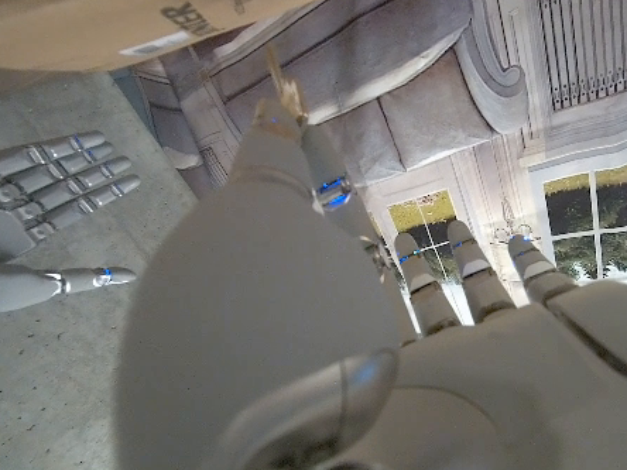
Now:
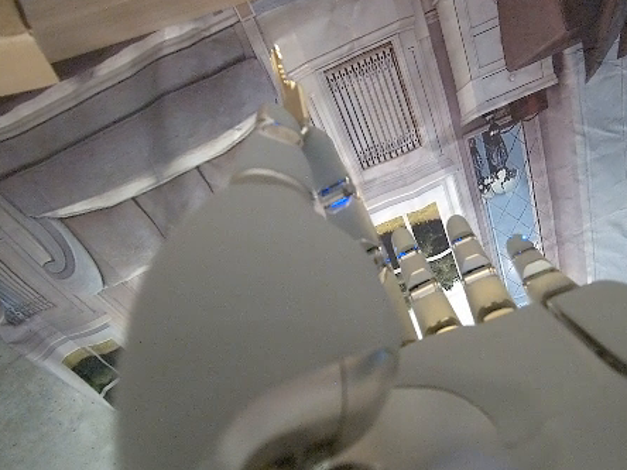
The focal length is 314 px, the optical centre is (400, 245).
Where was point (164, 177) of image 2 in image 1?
[346, 106]
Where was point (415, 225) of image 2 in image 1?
[603, 187]
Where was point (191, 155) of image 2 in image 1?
[374, 85]
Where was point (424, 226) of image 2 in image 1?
[615, 190]
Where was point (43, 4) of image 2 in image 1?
out of view
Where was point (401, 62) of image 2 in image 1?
out of view
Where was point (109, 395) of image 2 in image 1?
hidden
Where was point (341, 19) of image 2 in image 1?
out of view
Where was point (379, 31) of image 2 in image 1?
out of view
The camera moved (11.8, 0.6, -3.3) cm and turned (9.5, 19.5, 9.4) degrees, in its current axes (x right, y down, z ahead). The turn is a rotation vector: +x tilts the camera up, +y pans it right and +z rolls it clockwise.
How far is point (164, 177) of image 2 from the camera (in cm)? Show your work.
Match in image 1: (346, 106)
Lens distortion: small, but non-square pixels can throw off triangulation
Estimated depth ≈ 64.7 cm
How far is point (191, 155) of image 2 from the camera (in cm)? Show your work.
Match in image 1: (374, 85)
Lens distortion: small, but non-square pixels can throw off triangulation
Estimated depth ≈ 61.8 cm
